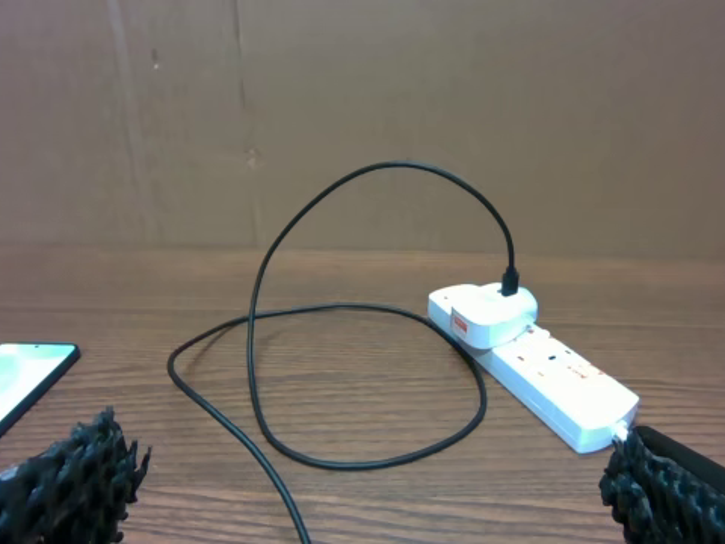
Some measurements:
In camera coordinates, the surface at (67, 24) has a depth of 558 millimetres.
In camera coordinates, the surface at (432, 83) has a depth of 552 millimetres.
In camera coordinates, the surface at (219, 464) has a depth of 325 millimetres.
In camera coordinates, the surface at (550, 402) has a depth of 340 millimetres.
In camera coordinates, the surface at (302, 351) has a depth of 438 millimetres.
In camera coordinates, the surface at (280, 315) has a depth of 495 millimetres.
The surface at (280, 315) and the surface at (239, 348) are 63 millimetres apart.
Along the camera's viewing axis, the surface at (239, 348) is 445 millimetres out.
